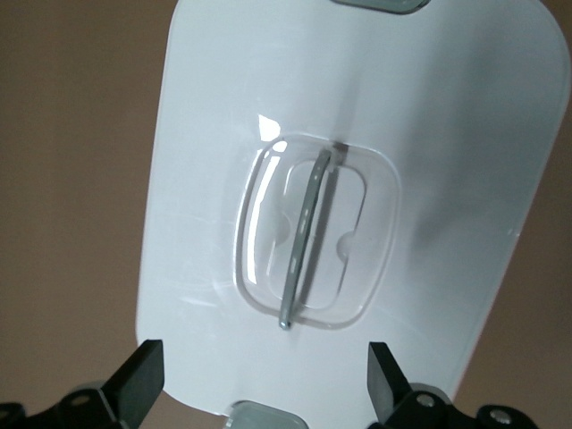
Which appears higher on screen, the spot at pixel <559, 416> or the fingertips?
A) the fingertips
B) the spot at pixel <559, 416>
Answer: A
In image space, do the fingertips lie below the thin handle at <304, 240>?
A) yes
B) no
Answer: A
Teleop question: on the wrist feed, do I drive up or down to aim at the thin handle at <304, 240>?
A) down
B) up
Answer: B
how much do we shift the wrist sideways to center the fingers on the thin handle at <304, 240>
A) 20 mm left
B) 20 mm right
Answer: B
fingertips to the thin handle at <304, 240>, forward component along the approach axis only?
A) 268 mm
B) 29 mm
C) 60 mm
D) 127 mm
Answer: C
